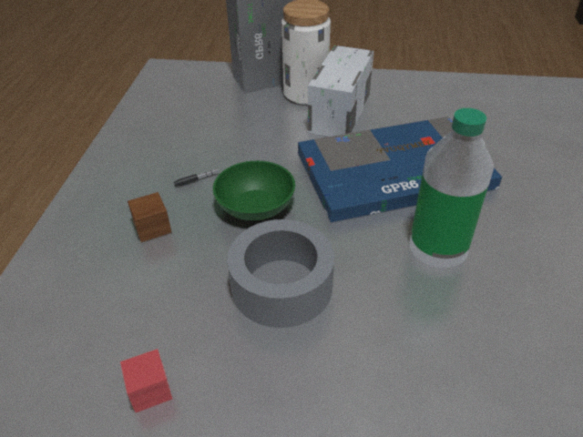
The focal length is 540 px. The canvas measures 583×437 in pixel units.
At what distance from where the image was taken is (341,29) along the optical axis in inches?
107.08

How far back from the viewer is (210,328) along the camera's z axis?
0.550 m

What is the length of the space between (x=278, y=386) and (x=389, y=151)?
368 millimetres

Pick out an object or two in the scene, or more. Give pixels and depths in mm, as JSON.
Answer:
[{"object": "box", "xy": [339, 91], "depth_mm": 741}, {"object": "cube", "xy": [146, 381], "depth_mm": 469}, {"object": "plug", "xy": [194, 177], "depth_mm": 719}]

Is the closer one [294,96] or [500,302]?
[500,302]

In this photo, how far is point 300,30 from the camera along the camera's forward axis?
77.8 centimetres

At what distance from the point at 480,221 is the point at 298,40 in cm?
36.8

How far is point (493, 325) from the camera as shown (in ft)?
1.796

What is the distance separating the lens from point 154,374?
1.555ft

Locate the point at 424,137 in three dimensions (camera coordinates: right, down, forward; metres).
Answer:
(0.187, -0.114, 0.756)

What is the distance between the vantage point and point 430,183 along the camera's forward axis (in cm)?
54.5

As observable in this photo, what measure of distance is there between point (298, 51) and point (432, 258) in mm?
383

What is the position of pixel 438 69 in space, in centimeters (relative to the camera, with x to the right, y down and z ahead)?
(65.5, -66.3, 239.7)

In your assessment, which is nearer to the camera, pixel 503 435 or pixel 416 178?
pixel 503 435

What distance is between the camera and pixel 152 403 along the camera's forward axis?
0.485 metres

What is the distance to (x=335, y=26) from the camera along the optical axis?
2745mm

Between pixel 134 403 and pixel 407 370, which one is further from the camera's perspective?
pixel 407 370

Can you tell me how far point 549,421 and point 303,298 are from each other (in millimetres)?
242
